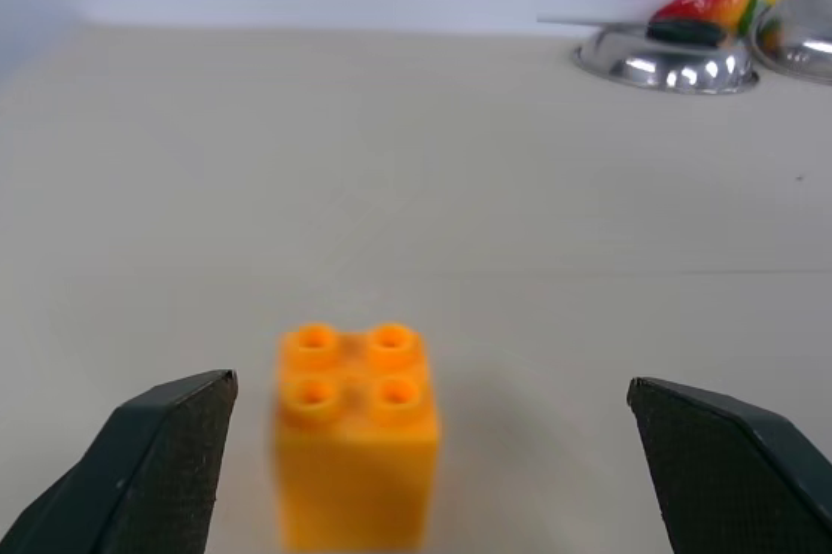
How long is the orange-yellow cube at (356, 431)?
0.050 m

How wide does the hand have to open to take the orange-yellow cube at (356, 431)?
0.033 m

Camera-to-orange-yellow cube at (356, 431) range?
0.116 m

